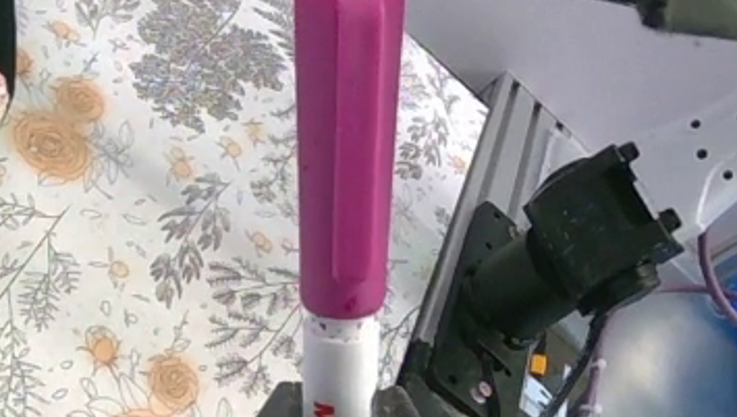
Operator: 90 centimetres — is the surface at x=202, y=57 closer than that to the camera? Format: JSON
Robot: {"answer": true}
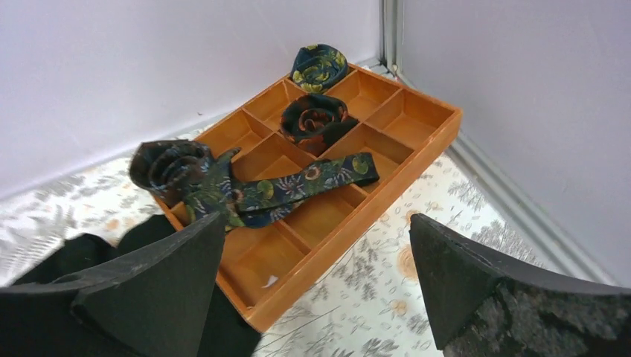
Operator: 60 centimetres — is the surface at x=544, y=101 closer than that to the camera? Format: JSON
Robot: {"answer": true}
